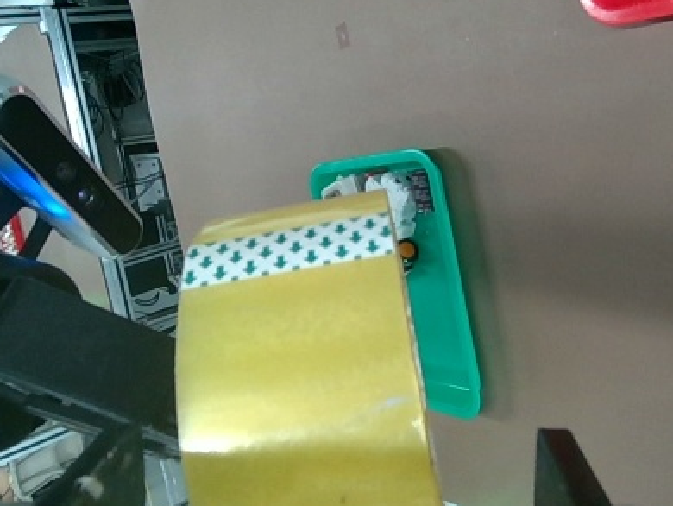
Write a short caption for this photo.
Roll of tape above a workspace
From the camera's point of view, which is nearer: the spot at pixel (213, 284) or the spot at pixel (75, 493)?
In this photo, of the spot at pixel (213, 284) and the spot at pixel (75, 493), the one closer to the camera is the spot at pixel (75, 493).
please estimate depth for the roll at (309, 403)
Measure in centimeters.
From where the picture was taken, the roll at (309, 403) is about 13.9 cm away.
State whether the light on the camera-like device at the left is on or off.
On, glowing blue
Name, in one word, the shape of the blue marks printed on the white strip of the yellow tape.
Green
